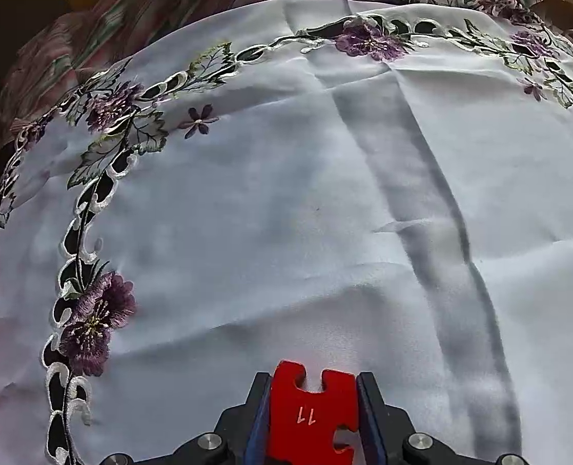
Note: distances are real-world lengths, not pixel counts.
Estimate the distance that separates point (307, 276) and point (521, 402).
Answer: 11.3 centimetres.
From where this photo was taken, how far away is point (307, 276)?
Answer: 13.9 centimetres.
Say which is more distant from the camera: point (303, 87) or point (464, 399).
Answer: Point (303, 87).
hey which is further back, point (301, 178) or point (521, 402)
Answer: Point (301, 178).
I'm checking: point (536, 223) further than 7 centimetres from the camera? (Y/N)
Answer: Y.
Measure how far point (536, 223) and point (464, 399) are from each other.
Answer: 10.4 centimetres.
